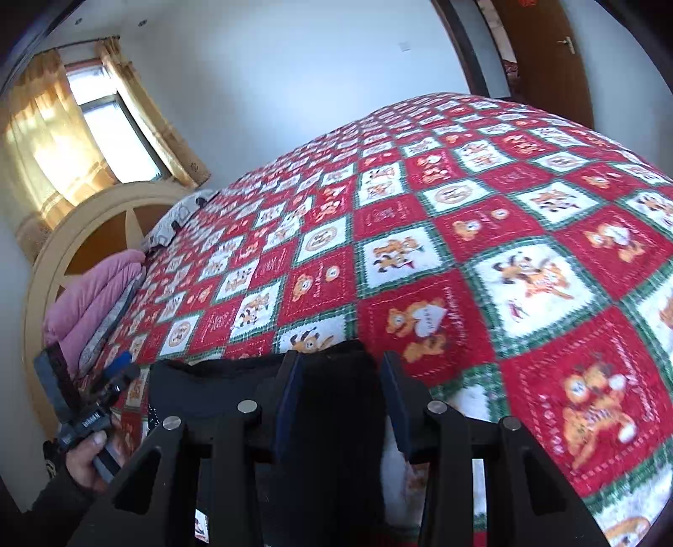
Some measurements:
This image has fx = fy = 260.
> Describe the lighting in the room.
Soft daylight from a window, with a dim foreground
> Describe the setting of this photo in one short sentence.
It is a bedroom with a large bed covered by a patterned cartoon-animal spread.
> Say the depth of point (328, 395). [inches] Return JSON.
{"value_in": 6.5}
> Can you tell how far the red-and-white quilt located at (463, 253) is from the camera, in inches? Return JSON.
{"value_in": 8.1}
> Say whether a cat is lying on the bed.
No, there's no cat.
> I'm wondering how far the pillow located at (177, 223) is from the red-and-white quilt located at (463, 253). [inches] Return JSON.
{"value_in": 52.4}
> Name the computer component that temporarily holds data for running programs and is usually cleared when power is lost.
RAM
